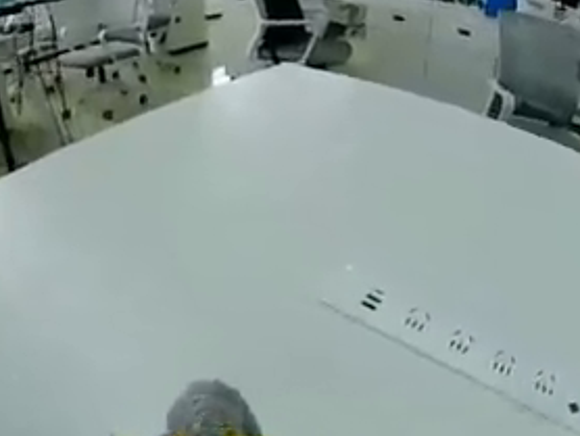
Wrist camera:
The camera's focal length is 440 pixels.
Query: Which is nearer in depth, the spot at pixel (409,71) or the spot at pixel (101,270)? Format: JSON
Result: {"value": "spot at pixel (101,270)"}
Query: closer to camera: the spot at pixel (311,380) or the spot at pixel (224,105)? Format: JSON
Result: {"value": "spot at pixel (311,380)"}
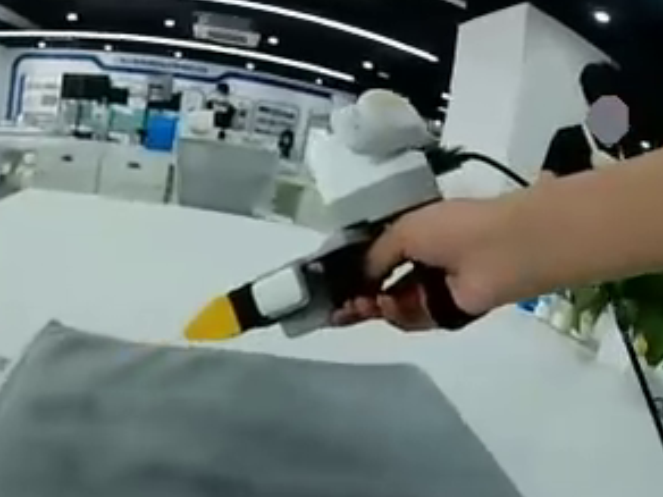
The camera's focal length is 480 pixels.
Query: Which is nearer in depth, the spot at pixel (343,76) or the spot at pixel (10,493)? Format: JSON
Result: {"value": "spot at pixel (10,493)"}
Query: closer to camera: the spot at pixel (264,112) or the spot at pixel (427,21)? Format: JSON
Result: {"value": "spot at pixel (427,21)"}
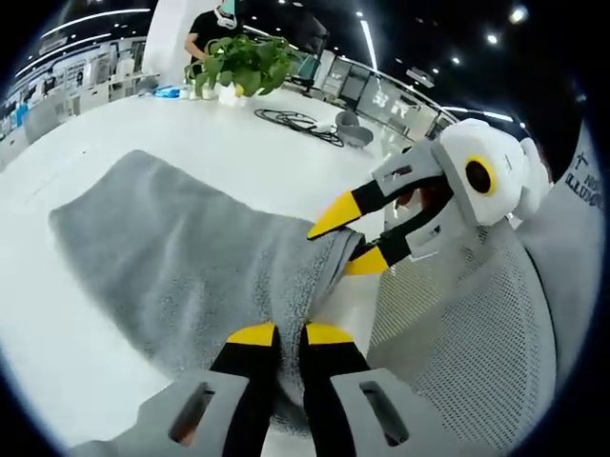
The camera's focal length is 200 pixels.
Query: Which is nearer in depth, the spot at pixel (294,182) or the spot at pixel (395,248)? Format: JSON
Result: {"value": "spot at pixel (395,248)"}
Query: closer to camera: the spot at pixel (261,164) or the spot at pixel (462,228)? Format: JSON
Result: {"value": "spot at pixel (462,228)"}
